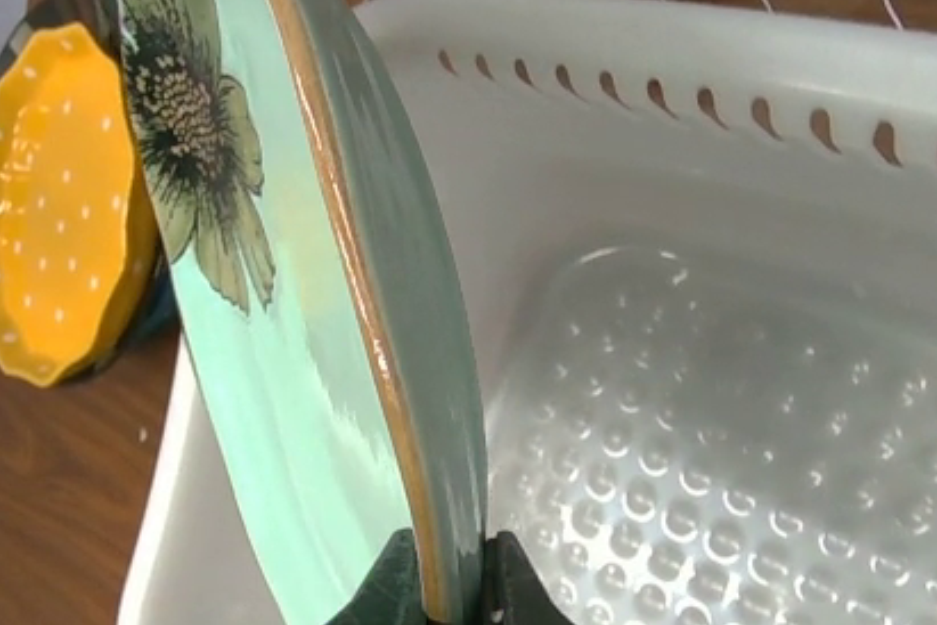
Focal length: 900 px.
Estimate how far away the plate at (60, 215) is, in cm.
50.5
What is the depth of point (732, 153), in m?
0.214
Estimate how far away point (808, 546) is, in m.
0.309
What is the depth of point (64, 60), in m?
0.491
